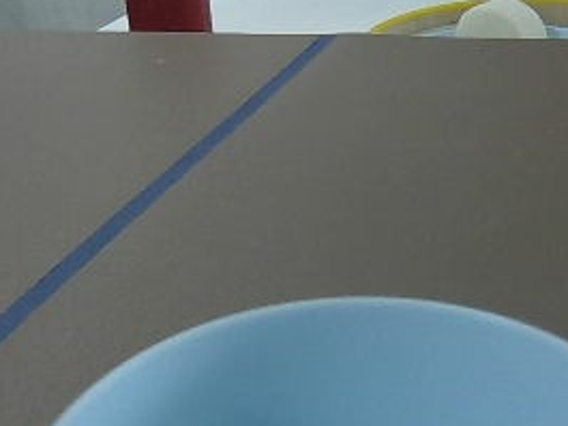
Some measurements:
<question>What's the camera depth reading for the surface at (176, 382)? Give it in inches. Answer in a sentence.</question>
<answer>From the viewpoint of this photo, the surface at (176, 382) is 5.5 inches away.</answer>
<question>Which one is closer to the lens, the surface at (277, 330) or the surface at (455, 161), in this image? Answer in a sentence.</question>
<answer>Between the surface at (277, 330) and the surface at (455, 161), the one closer to the camera is the surface at (277, 330).</answer>
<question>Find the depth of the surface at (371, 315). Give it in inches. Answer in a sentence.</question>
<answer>Seen from the camera, the surface at (371, 315) lies at a depth of 5.8 inches.</answer>
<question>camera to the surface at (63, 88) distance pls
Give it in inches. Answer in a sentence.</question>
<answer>The surface at (63, 88) sits 21.1 inches from the camera.</answer>
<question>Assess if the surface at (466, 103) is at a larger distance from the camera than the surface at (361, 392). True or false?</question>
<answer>true</answer>
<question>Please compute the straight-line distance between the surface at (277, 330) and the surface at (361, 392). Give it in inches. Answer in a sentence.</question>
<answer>The vector from the surface at (277, 330) to the surface at (361, 392) has a length of 0.6 inches.</answer>
